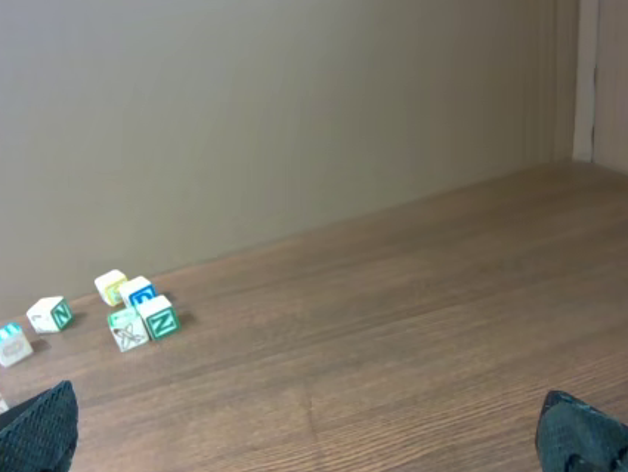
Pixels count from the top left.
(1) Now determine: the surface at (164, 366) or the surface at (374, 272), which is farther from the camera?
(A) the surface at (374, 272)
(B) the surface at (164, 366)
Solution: (A) the surface at (374, 272)
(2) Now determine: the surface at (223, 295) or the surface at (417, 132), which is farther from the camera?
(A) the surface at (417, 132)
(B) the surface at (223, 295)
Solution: (A) the surface at (417, 132)
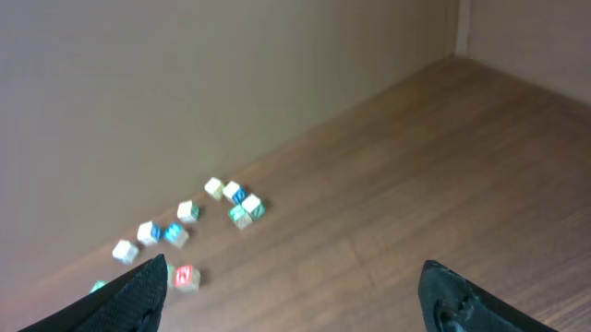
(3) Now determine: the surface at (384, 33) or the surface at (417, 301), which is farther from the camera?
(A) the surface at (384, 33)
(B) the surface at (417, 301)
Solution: (A) the surface at (384, 33)
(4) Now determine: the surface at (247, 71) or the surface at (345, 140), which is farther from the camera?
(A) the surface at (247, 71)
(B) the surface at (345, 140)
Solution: (B) the surface at (345, 140)
